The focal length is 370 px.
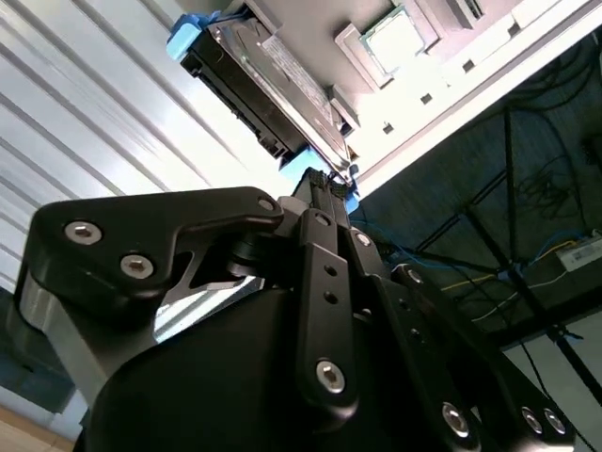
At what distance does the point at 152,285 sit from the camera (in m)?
0.070

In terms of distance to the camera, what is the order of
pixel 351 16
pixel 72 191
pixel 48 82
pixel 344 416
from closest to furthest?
pixel 344 416, pixel 351 16, pixel 48 82, pixel 72 191

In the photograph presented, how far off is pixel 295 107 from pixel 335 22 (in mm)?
142

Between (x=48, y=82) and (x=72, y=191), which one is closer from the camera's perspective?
(x=48, y=82)

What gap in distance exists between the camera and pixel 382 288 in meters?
0.098

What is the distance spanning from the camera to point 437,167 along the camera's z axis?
120.2 cm

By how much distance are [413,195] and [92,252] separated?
1266mm

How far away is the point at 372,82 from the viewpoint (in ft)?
0.964

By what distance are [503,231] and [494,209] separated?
101 millimetres

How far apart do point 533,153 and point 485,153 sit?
0.151 m

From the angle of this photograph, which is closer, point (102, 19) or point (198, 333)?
point (198, 333)

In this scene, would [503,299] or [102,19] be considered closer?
[102,19]

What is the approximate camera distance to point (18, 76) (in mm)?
317

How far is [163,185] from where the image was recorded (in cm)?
36.8

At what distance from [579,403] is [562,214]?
66.5 centimetres

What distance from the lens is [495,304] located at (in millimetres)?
1478

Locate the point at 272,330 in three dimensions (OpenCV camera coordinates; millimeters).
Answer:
(-6, 23, 79)

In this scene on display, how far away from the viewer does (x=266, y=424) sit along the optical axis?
60 mm

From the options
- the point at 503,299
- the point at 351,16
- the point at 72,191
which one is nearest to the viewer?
the point at 351,16

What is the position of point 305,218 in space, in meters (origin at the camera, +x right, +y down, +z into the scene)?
(0.002, -0.002, 0.118)

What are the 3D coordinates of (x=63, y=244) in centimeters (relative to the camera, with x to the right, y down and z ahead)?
(-4.3, 0.4, 6.8)

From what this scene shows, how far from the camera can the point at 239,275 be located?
4.29 inches

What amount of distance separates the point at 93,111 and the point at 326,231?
30.6cm
